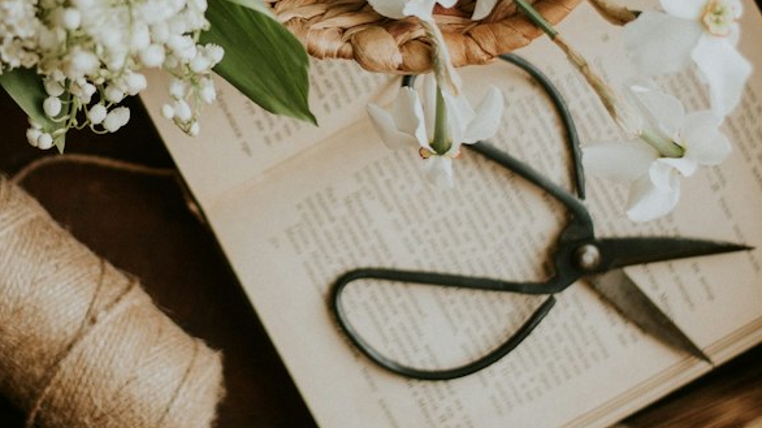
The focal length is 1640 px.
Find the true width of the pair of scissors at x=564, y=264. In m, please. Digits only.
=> 0.103
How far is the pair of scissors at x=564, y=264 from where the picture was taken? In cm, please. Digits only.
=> 66.3
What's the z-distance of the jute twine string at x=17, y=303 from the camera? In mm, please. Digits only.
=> 652
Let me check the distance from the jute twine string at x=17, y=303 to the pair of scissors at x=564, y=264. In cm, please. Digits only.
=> 22.1
